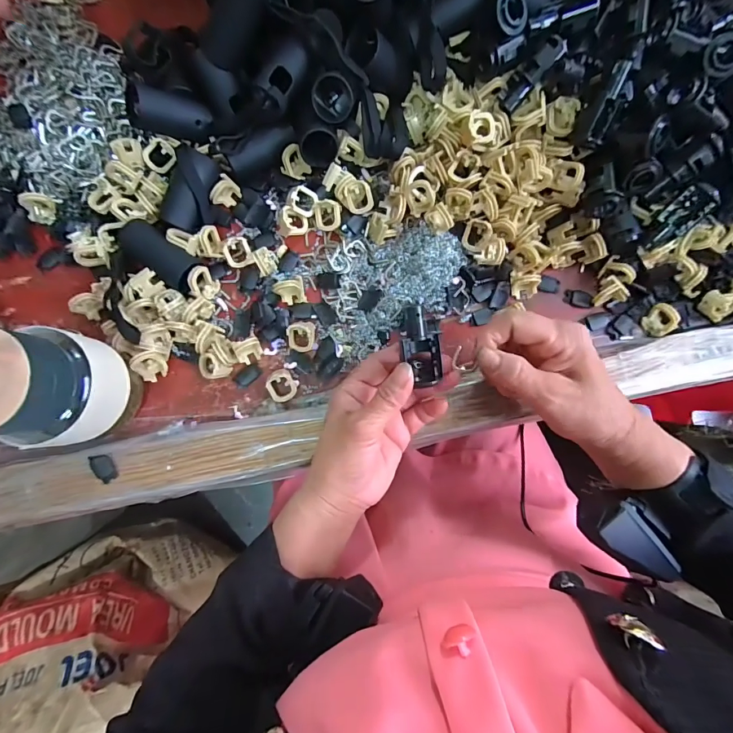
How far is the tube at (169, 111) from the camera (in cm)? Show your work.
Opposite edges: (126, 101), (213, 127)
Real span: about 7.2 cm
Span in the image = sqrt((213 - 126)^2 + (127 - 101)^2) = 91 px
Focal length: about 380 px
Depth = focal length * real span / span in the image = 380 * 7.2 / 91 = 30.1 cm
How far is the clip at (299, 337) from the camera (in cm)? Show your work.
Opposite edges: (301, 321), (301, 352)
Real span: about 2.6 cm
Span in the image = 352 - 321 = 31 px
Depth = focal length * real span / span in the image = 380 * 2.6 / 31 = 31.9 cm
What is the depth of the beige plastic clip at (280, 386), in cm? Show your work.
Opposite edges: (271, 373), (293, 398)
Real span: about 2.7 cm
Span in the image = sqrt((293 - 271)^2 + (398 - 373)^2) = 33 px
Depth = focal length * real span / span in the image = 380 * 2.7 / 33 = 31.1 cm
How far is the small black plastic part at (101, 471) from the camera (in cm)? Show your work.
Opposite edges: (94, 455), (108, 484)
Real span: about 2.4 cm
Span in the image = sqrt((108 - 94)^2 + (484 - 455)^2) = 32 px
Depth = focal length * real span / span in the image = 380 * 2.4 / 32 = 28.5 cm
